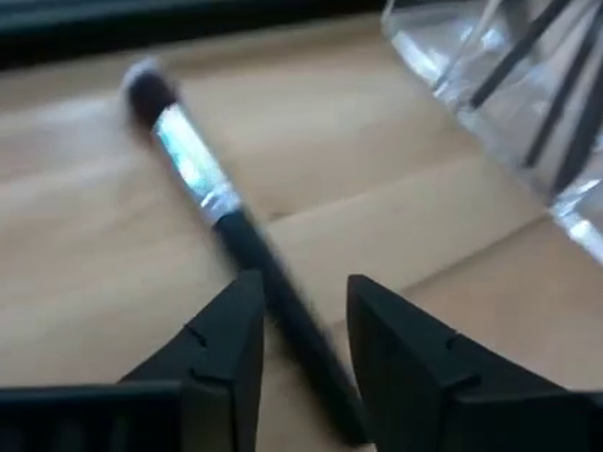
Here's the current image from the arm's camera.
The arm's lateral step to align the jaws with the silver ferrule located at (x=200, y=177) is 3 cm left.
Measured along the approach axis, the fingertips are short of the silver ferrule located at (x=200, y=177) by 5 cm.
